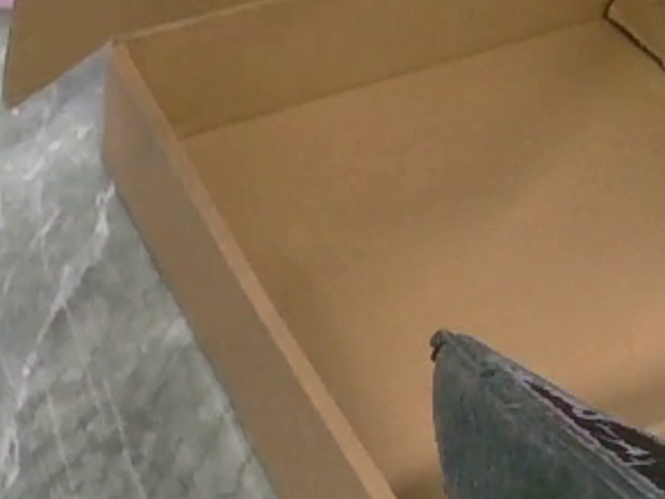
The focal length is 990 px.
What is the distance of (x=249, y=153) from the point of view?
37.7cm

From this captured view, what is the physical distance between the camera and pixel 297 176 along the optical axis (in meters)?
0.38

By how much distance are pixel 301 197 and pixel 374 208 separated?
28mm

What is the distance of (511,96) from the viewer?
429mm

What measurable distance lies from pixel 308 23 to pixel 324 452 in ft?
0.54

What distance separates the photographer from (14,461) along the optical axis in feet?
0.96

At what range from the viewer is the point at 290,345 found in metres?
0.27

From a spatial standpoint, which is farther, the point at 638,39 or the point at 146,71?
the point at 638,39

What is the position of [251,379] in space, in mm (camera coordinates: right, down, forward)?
(-25, 39, 294)

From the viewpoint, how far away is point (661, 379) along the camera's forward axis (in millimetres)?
368

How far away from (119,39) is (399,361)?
144mm

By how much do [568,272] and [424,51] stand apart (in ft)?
0.35

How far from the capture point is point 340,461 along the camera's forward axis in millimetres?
257

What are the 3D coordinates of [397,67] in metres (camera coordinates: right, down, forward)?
(0.025, -0.075, 0.414)

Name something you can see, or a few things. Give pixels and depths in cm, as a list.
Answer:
- paper box (497,183): 39.9 cm

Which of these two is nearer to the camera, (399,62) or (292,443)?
(292,443)

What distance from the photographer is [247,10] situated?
1.096 feet
